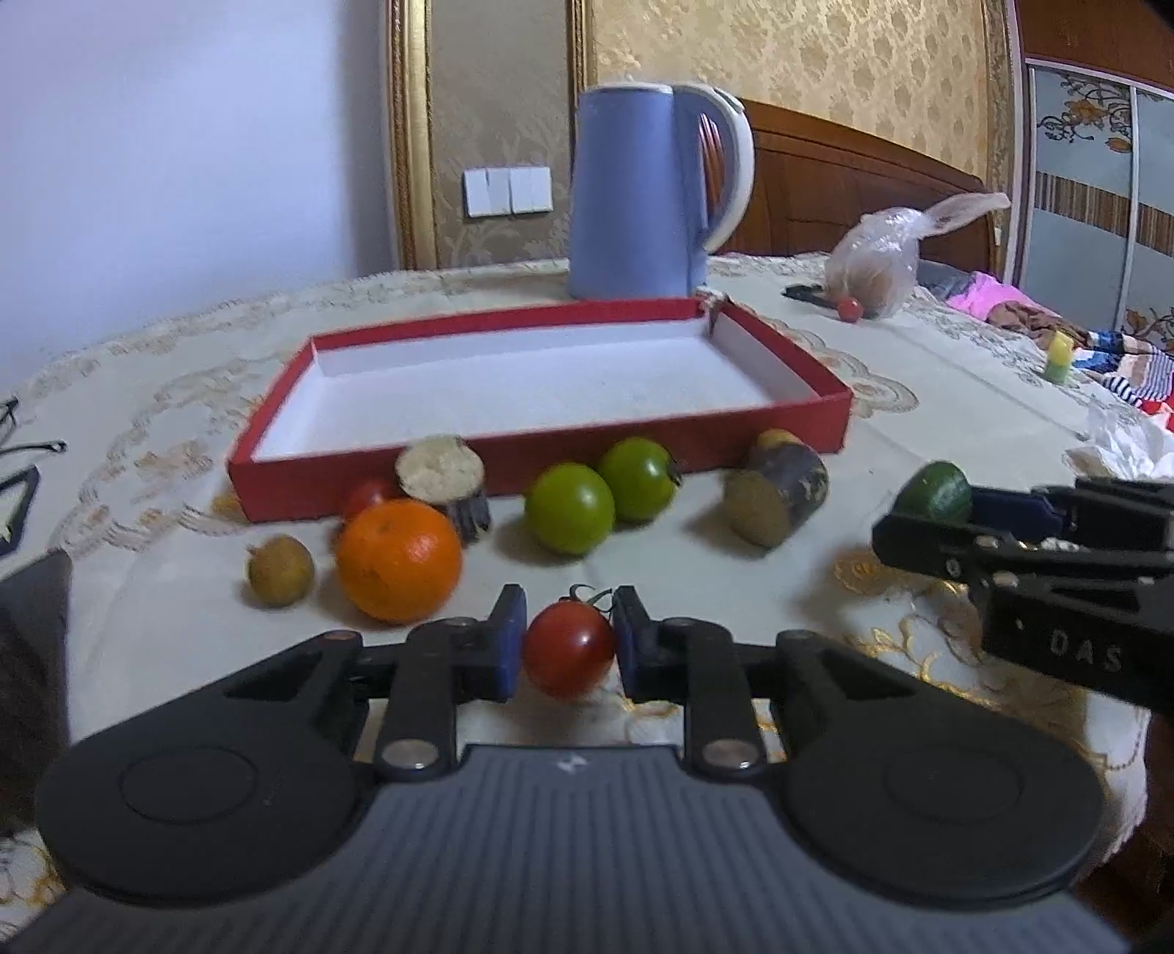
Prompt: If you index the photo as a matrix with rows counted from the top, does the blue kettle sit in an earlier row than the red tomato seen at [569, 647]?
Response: Yes

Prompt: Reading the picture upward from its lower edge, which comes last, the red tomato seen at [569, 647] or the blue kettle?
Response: The blue kettle

